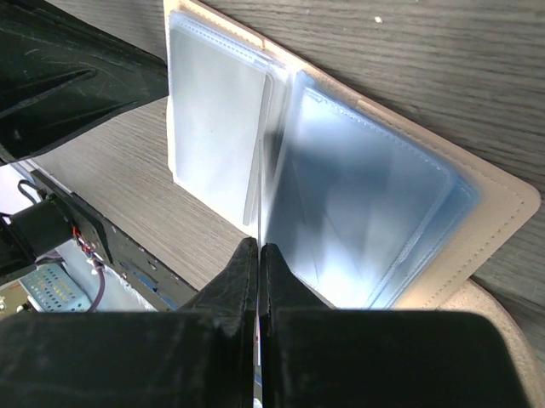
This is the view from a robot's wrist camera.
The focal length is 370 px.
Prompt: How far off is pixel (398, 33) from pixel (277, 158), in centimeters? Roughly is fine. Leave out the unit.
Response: 7

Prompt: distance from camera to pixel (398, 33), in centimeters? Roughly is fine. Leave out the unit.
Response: 10

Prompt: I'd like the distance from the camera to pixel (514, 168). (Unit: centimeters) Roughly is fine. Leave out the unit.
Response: 10

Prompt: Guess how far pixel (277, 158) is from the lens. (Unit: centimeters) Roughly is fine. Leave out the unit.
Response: 16

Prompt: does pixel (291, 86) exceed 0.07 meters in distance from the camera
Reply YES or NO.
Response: YES

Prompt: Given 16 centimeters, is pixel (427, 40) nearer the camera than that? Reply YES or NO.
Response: YES

